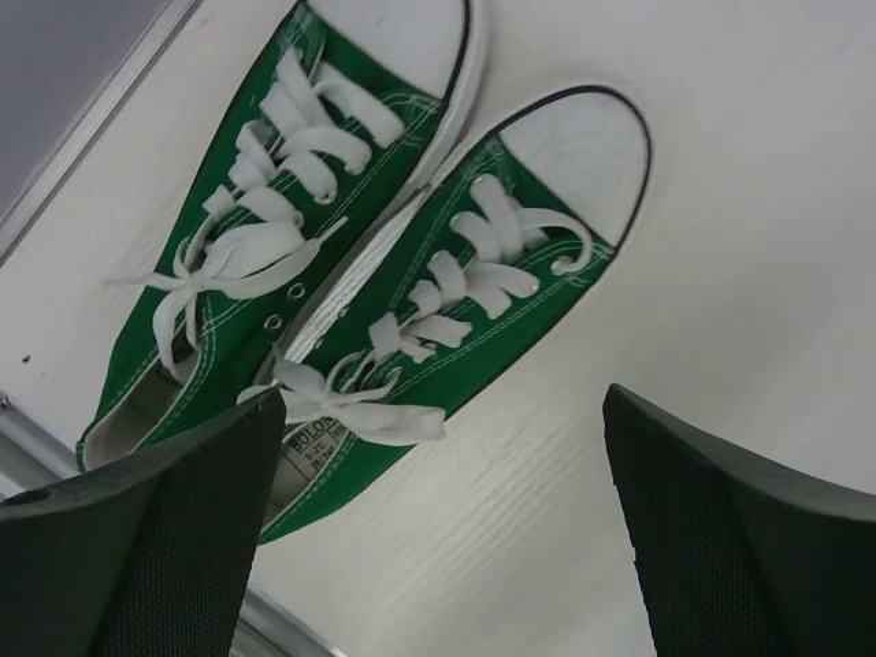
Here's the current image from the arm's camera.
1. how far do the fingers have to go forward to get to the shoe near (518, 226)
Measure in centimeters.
9.0cm.
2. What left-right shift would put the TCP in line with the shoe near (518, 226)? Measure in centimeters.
Right 3.1cm.
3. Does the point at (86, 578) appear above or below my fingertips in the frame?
Below.
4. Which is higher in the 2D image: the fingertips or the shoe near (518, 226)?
The shoe near (518, 226).
